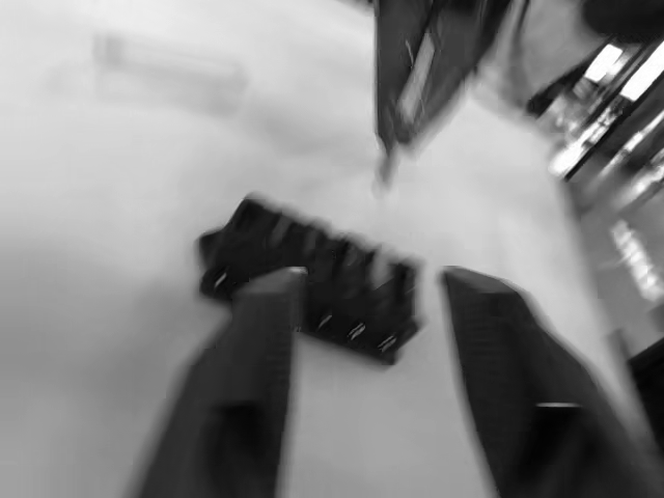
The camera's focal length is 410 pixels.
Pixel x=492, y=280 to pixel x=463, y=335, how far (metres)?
0.013 metres
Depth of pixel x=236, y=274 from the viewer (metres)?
0.168 metres
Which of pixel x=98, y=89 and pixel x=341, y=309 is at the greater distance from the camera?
pixel x=98, y=89
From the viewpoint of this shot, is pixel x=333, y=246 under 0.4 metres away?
yes
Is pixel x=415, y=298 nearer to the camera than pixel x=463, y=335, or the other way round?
pixel x=463, y=335
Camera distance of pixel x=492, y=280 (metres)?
0.086 metres
